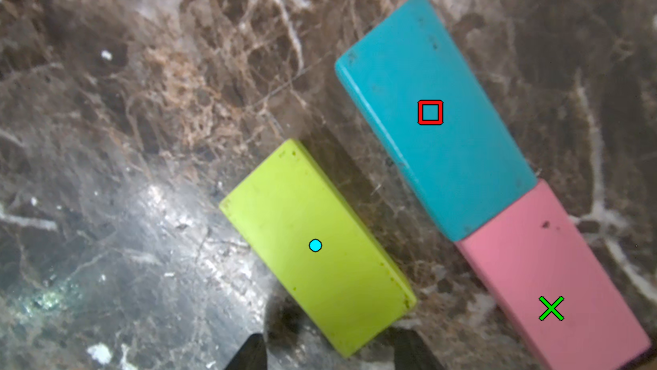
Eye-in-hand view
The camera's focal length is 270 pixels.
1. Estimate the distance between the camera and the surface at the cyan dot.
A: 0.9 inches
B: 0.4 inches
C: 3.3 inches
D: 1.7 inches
C: 3.3 inches
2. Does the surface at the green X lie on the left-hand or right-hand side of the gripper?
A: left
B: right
B: right
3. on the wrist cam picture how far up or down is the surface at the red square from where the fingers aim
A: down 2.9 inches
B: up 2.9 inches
B: up 2.9 inches
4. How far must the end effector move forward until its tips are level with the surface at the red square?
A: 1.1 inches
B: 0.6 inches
B: 0.6 inches
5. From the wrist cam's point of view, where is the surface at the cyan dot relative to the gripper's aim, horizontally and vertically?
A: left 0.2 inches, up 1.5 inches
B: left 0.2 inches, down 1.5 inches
A: left 0.2 inches, up 1.5 inches
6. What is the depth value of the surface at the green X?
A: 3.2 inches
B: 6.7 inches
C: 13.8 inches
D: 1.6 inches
A: 3.2 inches
